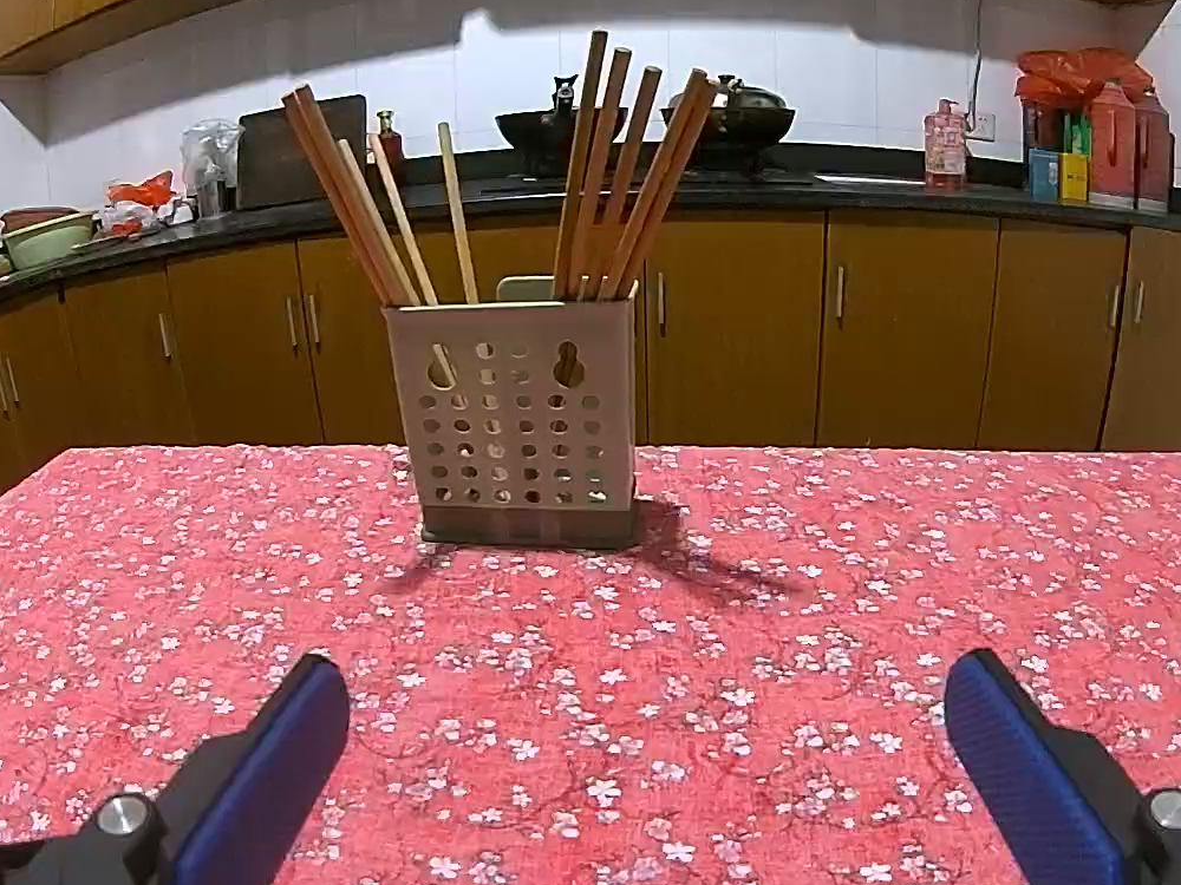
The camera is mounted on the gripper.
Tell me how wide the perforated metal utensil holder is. My estimate is 0.131 metres.
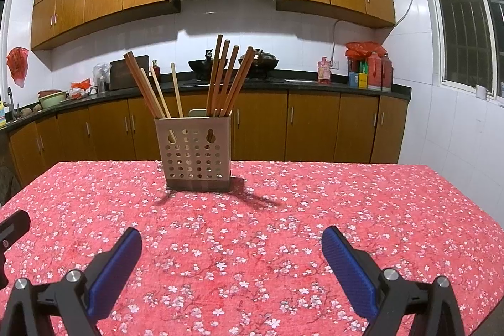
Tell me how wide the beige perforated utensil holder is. My estimate is 0.131 metres.
